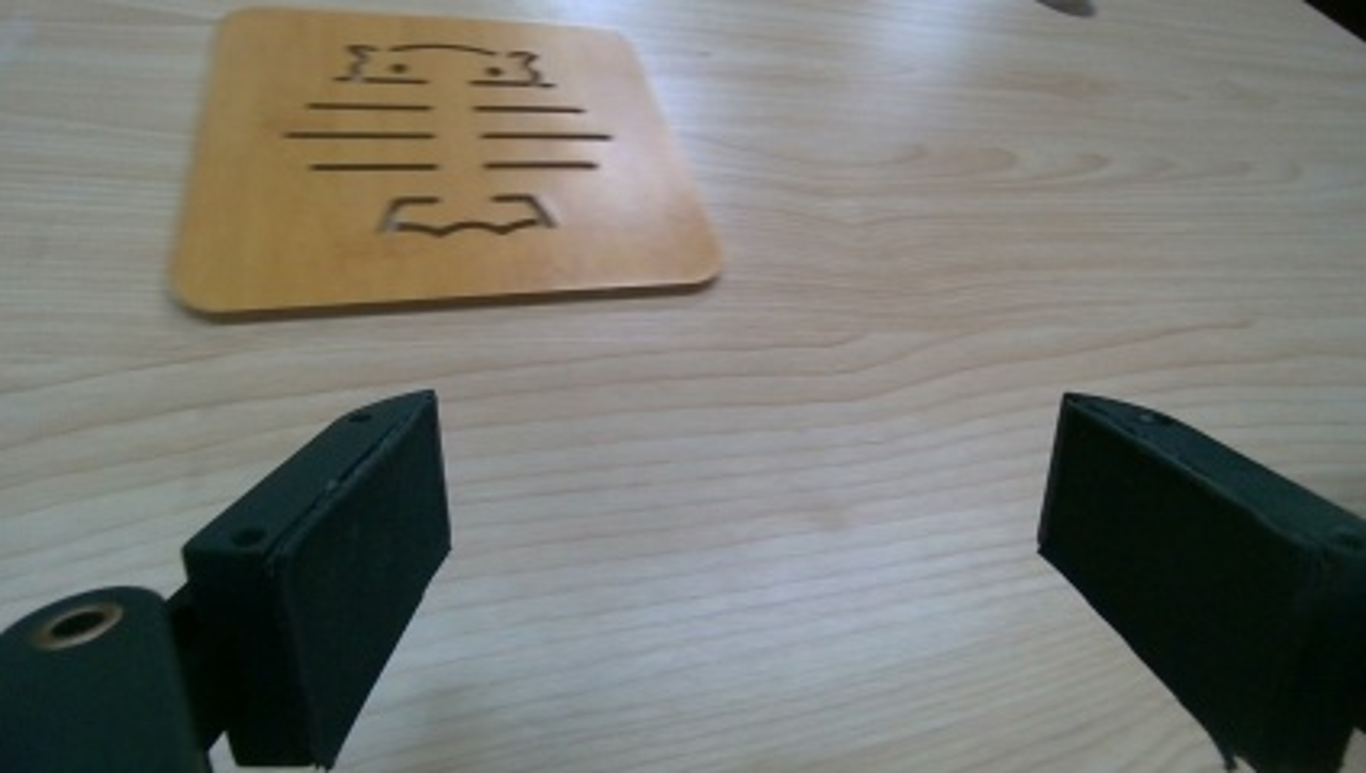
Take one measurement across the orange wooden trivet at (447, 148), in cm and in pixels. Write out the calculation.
Real size ≈ 14.0 cm
Opposite edges: (191, 164), (670, 135)
Size in pixels = √((670 − 191)² + (164 − 135)²) = 480 px
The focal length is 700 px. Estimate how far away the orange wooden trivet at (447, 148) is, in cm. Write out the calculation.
Depth = focal length × real size / size in pixels = 700 × 14.0 / 480 = 20.4 cm
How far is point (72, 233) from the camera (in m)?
0.17
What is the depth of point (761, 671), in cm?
13.9
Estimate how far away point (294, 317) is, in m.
0.17
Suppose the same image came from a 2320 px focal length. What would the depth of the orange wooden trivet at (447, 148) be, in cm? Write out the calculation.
Depth = focal length × real size / size in pixels = 2320 × 14.0 / 480 = 67.7 cm
